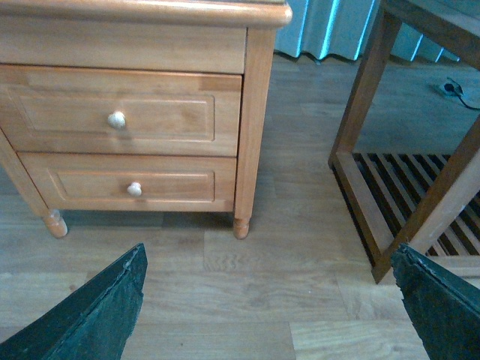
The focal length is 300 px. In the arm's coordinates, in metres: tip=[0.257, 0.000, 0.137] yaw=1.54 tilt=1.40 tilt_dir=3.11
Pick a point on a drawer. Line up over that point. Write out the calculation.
Drawer: at (120, 112)
Going straight down, the gripper lands: below the picture
Gap right in the picture: about -0.187 m
Gap up in the picture: about 0.346 m
Picture right, in the arm's axes = (cos(yaw), sin(yaw)) = (cos(1.54), sin(1.54)) = (0.031, 1.000)
Picture up, in the arm's axes = (-sin(yaw), cos(yaw)) = (-1.000, 0.031)
Move = gap right * picture right + gap up * picture up = -0.187 * (0.031, 1.000) + 0.346 * (-1.000, 0.031) = (-0.352, -0.176) m
Target = tip + move = (0.257, 0.000) + (-0.352, -0.176) = (-0.095, -0.176) m
Length of the move = sqrt((-0.352)^2 + (-0.176)^2) = 0.394 m
Lined up to begin with (within 0.02 m)? 0.394 >= 0.02, so no
